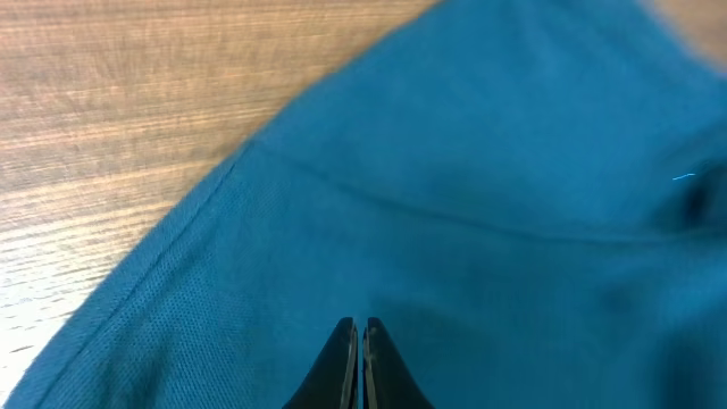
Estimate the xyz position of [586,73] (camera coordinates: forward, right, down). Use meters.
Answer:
(0.185, 0.113, -0.067)

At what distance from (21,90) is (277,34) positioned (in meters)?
0.09

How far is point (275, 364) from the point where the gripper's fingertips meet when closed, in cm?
4.3

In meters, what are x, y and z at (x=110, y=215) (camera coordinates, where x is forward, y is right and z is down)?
(0.124, -0.086, 0.003)

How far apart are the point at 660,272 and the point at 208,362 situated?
189 millimetres

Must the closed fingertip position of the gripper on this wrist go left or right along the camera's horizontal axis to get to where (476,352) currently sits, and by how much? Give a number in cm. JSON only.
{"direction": "right", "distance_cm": 4.3}

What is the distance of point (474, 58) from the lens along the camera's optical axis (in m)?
0.17

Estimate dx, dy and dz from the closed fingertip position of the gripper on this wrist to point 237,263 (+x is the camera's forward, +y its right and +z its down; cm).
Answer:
(3.4, -4.3, -1.3)

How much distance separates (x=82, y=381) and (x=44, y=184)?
2.56 inches

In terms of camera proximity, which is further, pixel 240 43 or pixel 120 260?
pixel 240 43

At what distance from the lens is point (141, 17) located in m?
0.14

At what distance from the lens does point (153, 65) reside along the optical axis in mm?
141

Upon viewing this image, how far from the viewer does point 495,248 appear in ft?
0.50

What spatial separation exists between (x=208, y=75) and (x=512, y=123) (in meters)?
0.13

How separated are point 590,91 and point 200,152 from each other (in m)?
0.18

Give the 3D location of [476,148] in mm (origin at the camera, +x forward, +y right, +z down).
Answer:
(162, 50, -25)

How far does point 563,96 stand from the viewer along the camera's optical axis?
17.9 centimetres

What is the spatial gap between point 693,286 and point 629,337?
0.136ft

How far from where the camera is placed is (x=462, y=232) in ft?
0.50

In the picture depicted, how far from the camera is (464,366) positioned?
0.13m

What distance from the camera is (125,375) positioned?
0.11 m

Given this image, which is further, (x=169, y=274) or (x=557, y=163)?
(x=557, y=163)

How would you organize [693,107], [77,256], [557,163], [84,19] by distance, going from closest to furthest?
[77,256] < [84,19] < [557,163] < [693,107]

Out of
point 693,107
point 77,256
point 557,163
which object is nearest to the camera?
point 77,256

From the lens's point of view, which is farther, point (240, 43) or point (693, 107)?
point (693, 107)

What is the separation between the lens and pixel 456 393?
0.13 meters

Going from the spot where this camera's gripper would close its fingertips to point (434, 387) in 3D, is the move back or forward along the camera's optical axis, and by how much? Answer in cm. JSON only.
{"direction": "forward", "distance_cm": 3.5}
